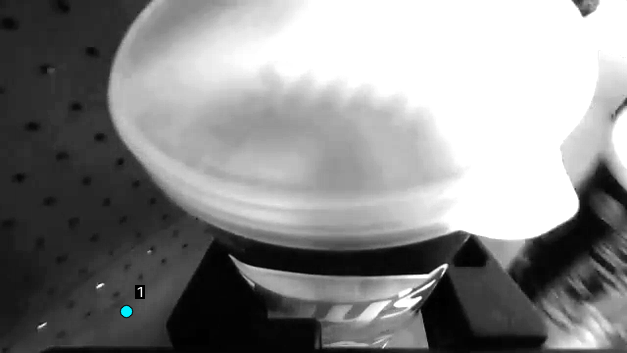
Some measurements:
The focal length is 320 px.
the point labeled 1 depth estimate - 31.0 centimetres
